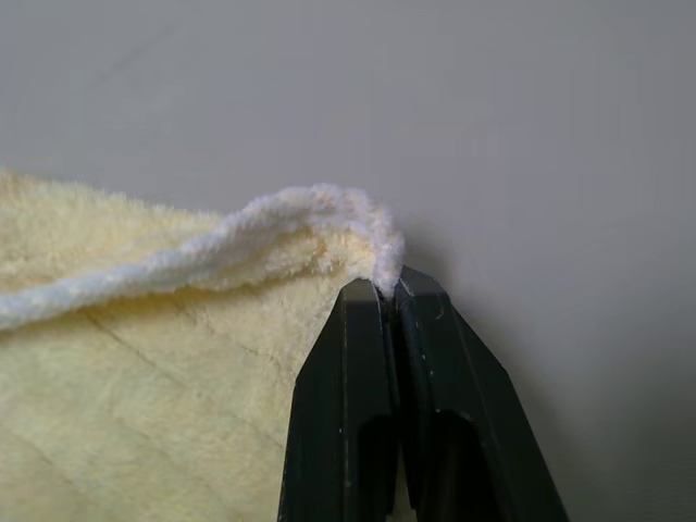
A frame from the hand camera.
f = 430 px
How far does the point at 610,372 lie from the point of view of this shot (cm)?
Depth: 9.9 cm.
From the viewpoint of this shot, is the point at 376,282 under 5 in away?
yes
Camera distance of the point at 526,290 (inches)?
Maybe 4.3 in.
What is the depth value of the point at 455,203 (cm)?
About 12.0 cm from the camera.
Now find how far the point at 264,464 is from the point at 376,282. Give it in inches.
I'd say 1.6 in.
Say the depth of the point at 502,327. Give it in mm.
I'd say 105 mm.
